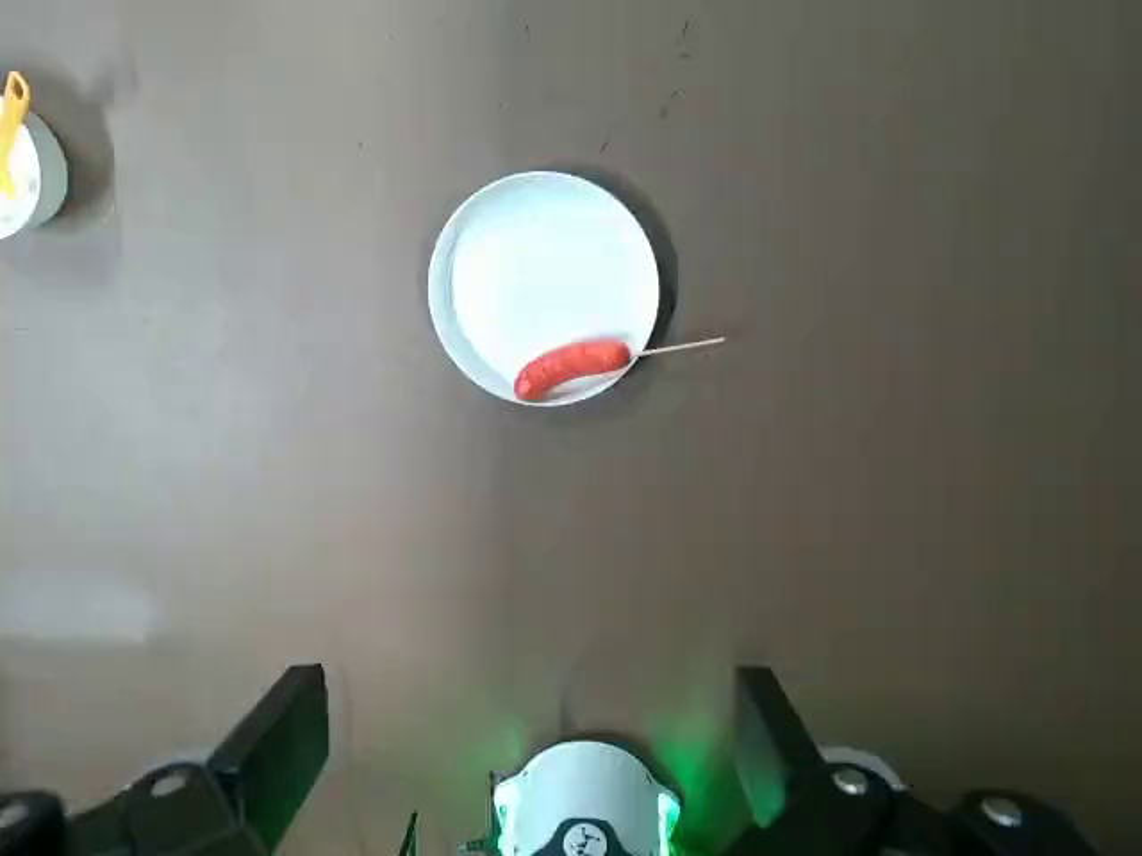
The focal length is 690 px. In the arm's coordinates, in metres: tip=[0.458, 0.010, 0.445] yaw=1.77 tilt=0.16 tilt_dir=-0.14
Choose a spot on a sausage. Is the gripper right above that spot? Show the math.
Sausage: at (571, 368)
Where the gripper would land: (590, 364)
Gap right in the picture ≈ -0.015 m
Gap up in the picture ≈ -0.002 m
Picture right, in the arm's axes = (cos(yaw), sin(yaw)) = (cos(1.77), sin(1.77)) = (-0.198, 0.980)
Picture up, in the arm's axes = (-sin(yaw), cos(yaw)) = (-0.980, -0.198)
Move = gap right × picture right + gap up × picture up = -0.015 × (-0.198, 0.980) + (-0.002) × (-0.980, -0.198) = (0.005, -0.014) m
Goal = tip + move = (0.458, 0.010) + (0.005, -0.014) = (0.463, -0.004) m
Length of the move = √(0.005² + (-0.014)²) = 0.015 m
Lined up (within 0.02 m)? 0.015 < 0.02, so yes
